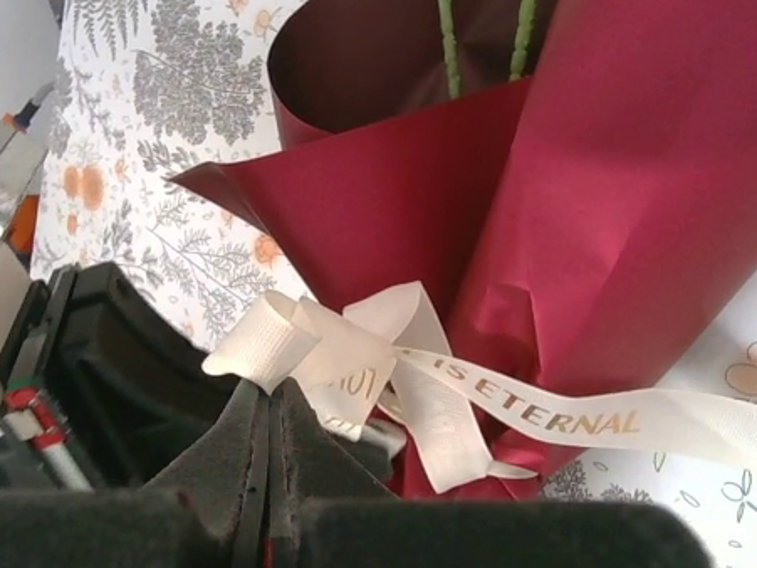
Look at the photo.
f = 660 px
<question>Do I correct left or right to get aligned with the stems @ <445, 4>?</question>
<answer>Right, that's it.</answer>
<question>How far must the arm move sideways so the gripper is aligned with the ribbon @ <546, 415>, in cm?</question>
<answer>I'd say 8.8 cm right.</answer>
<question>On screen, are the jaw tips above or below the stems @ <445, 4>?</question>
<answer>In the image, the jaw tips are below the stems @ <445, 4>.</answer>
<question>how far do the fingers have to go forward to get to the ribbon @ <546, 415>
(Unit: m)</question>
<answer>0.029 m from the fingertips.</answer>
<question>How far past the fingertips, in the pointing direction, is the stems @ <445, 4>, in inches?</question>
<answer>Looks like 7.0 in.</answer>
